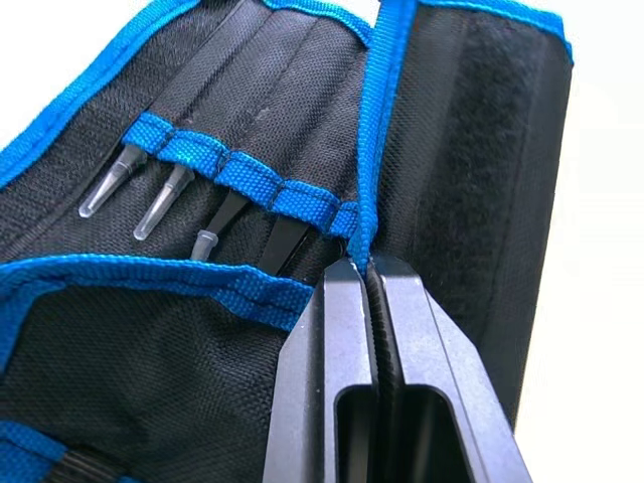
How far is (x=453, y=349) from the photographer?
0.207ft

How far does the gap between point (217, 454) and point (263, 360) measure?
0.87 inches

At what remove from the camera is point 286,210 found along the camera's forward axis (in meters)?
0.11

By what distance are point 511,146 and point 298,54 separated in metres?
0.08

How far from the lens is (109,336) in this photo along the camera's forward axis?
0.10 metres

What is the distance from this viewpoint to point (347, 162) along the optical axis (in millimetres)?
122

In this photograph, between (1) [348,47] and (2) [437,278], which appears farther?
(1) [348,47]

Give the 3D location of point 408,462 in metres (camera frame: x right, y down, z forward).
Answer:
(0.014, 0.036, 0.063)

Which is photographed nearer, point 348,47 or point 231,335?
point 231,335

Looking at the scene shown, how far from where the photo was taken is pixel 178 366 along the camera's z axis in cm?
9.3

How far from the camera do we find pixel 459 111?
11.4 centimetres

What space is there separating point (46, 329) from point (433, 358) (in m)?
0.09

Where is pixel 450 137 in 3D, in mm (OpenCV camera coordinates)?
(37, -29, 112)

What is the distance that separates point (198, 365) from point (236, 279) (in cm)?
2.2

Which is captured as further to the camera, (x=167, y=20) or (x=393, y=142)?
(x=167, y=20)

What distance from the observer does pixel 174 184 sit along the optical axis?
0.371ft

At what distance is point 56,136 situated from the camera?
0.395 feet

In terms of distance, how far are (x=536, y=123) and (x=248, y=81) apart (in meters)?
0.09

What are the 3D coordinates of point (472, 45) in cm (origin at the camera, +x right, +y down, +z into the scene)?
(4.6, -5.9, 12.1)

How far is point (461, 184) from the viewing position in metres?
0.11
